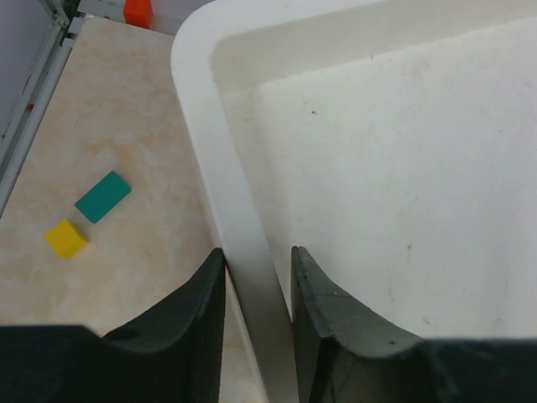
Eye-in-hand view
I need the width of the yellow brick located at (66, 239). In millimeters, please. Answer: Close to 29 mm.
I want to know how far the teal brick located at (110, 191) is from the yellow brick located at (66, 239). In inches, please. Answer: It's about 2.4 in.
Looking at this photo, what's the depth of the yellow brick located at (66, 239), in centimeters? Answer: That's 36.7 cm.
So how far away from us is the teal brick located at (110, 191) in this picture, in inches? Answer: I'd say 15.6 in.
